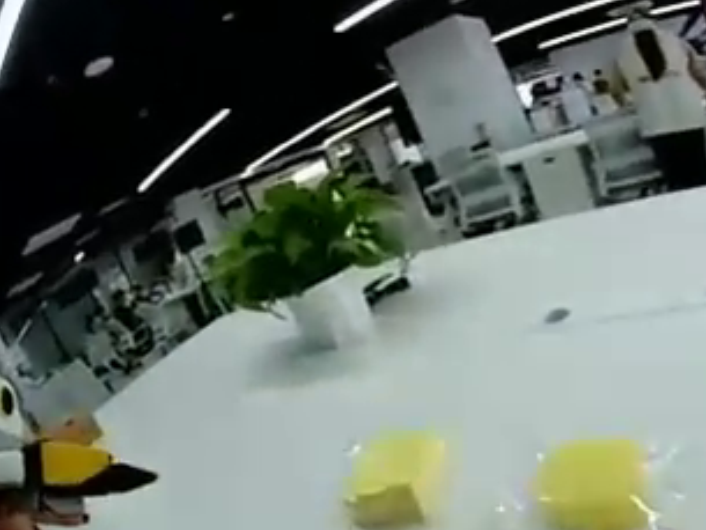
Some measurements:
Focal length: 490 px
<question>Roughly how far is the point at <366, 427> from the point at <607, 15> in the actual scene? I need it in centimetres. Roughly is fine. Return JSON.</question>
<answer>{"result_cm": 675}</answer>
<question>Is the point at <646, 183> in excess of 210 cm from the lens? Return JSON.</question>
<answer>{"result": true}</answer>
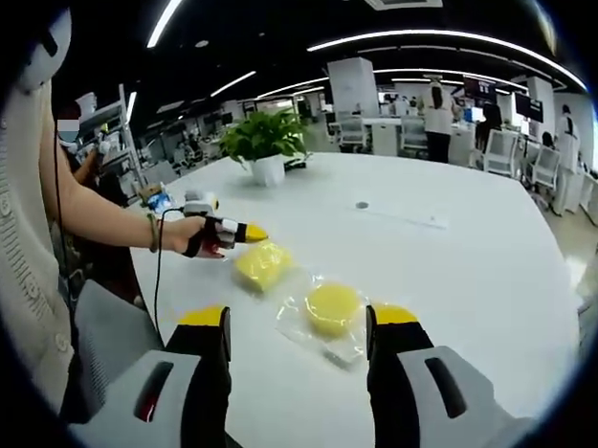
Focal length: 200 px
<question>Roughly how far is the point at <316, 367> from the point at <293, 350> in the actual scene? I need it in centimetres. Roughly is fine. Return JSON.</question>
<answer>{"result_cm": 4}</answer>
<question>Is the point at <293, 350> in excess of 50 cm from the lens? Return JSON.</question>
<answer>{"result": false}</answer>
